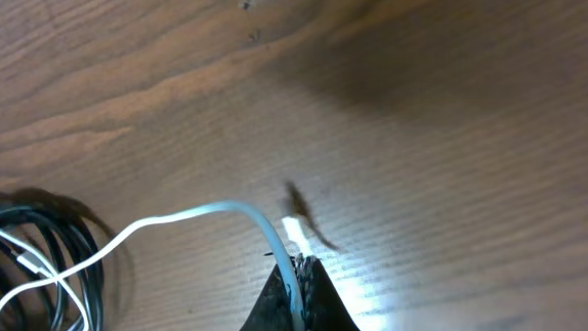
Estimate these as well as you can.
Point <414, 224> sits 189 millimeters from the camera.
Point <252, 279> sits 213 millimeters from the camera.
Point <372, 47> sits 184 millimeters from the camera.
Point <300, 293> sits 78 millimeters from the camera.
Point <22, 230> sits 248 millimeters from the camera.
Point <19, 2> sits 228 millimeters from the camera.
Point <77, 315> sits 245 millimeters from the camera.
